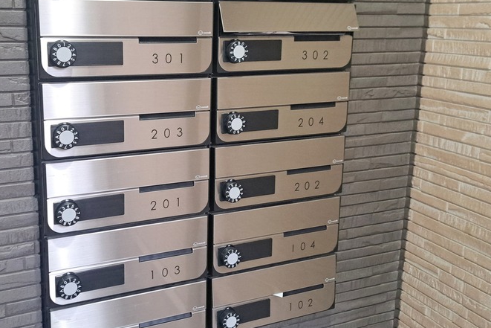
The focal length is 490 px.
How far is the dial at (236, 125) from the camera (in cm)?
82.5
